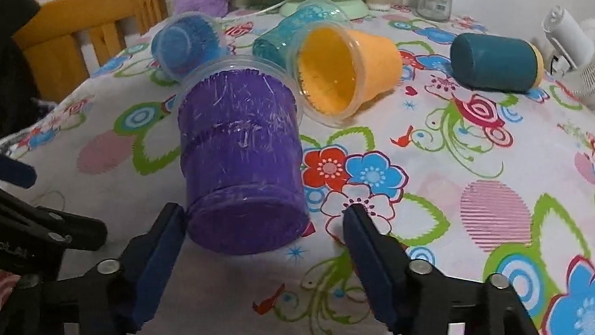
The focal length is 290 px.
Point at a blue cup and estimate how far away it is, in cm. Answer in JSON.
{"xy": [190, 39], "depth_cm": 30.0}
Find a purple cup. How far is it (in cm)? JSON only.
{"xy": [240, 114], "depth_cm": 12.2}
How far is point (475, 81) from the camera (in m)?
0.233
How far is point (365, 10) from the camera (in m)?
0.489
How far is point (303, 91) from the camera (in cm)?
24.4
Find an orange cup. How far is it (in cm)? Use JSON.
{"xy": [340, 69], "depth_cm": 22.8}
